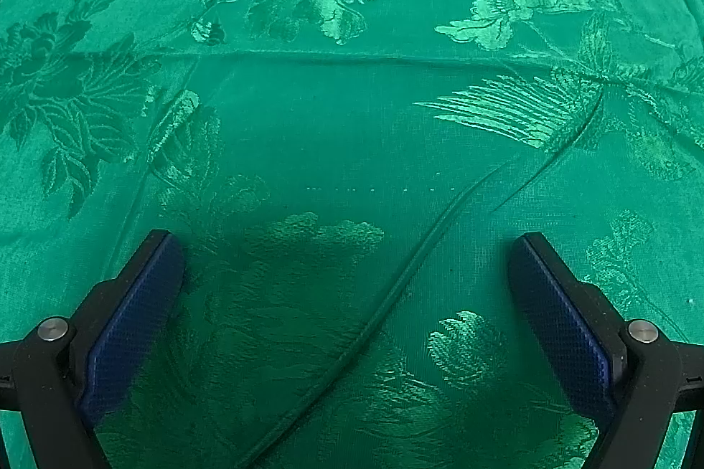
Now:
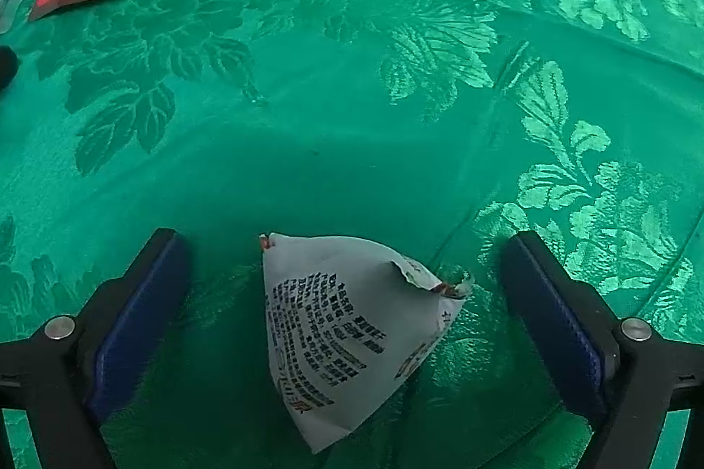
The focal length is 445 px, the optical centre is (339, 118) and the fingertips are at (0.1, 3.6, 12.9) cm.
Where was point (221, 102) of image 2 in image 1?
out of view
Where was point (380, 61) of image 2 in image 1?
[45, 154]
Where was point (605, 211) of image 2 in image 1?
[254, 286]
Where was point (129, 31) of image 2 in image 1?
out of view
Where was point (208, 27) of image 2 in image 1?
out of view
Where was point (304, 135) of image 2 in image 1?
out of view
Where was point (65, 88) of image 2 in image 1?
out of view
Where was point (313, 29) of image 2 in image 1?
[2, 132]
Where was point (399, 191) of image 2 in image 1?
[45, 291]
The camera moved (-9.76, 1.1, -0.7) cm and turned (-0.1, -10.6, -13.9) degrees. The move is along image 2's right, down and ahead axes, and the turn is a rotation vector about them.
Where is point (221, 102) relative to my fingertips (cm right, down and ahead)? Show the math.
Match in image 1: out of view, so can't triangulate
Depth by eye: about 15.3 cm
Right of the camera: about -4.2 cm
Down from the camera: about -0.6 cm
Offset = (right, down, depth) - fingertips = (-4.2, -0.6, 15.3) - (0.1, 3.6, 12.9) = (-4.3, -4.2, 2.4) cm
Between the fingers? no
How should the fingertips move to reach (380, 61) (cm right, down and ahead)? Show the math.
Match in image 1: (45, 154)
Lens distortion: too large to triangulate
Depth by eye: about 16.3 cm
Right of the camera = (x - centre x) * depth / focal length = (380 - 339) * 16.3 / 445 = 1.5 cm
Down from the camera = (y - centre y) * depth / focal length = (61 - 118) * 16.3 / 445 = -2.1 cm
Offset = (right, down, depth) - fingertips = (1.5, -2.1, 16.3) - (0.1, 3.6, 12.9) = (1.4, -5.7, 3.4) cm
Between the fingers? no
